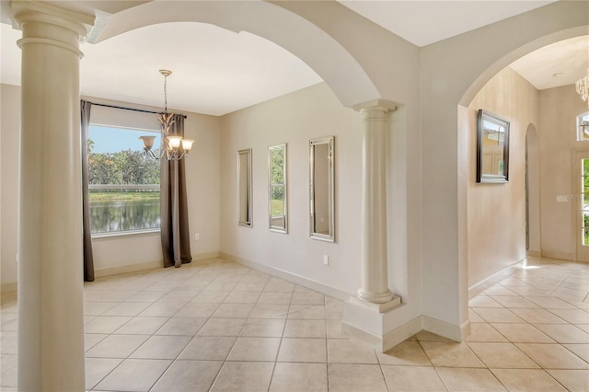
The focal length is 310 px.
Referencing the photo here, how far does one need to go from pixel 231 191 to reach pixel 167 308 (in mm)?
2626

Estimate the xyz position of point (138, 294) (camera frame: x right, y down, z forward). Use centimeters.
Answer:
(-203, 127, 399)

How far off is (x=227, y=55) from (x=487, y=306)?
397 centimetres

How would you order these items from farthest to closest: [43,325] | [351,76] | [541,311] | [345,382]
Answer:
[541,311]
[351,76]
[345,382]
[43,325]

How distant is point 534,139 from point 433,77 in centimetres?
415

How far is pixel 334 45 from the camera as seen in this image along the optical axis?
230 centimetres

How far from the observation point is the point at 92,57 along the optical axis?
3.27 m

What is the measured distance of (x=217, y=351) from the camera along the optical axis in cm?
258

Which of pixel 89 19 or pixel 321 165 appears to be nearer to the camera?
pixel 89 19

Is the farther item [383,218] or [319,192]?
[319,192]

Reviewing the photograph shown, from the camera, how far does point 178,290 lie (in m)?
4.13

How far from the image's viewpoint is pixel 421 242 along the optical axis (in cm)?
293

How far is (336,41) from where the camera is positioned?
2.26 metres

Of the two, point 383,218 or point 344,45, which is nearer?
point 344,45

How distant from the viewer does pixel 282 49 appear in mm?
3047

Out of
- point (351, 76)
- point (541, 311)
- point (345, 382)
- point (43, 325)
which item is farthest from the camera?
point (541, 311)

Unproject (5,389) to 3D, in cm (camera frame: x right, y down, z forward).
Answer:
(-196, 132, 209)

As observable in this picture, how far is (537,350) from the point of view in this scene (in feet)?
8.39

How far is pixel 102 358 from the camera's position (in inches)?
97.7

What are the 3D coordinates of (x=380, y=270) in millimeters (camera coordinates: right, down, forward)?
(784, 675, 2799)

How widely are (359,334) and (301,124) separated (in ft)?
9.02

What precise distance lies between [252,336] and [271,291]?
4.04 ft

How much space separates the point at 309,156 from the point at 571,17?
2743mm
